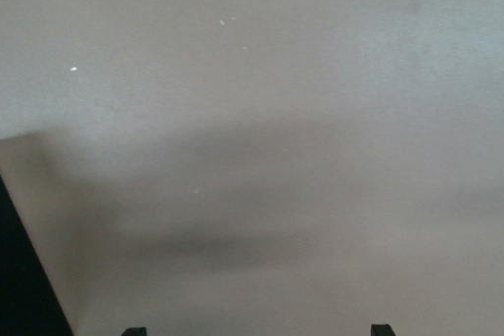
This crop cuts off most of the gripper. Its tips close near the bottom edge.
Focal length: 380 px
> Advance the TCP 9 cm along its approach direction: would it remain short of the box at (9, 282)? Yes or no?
yes
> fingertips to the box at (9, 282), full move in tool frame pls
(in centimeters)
23.1 cm to the left, 3.7 cm down, 16.6 cm forward
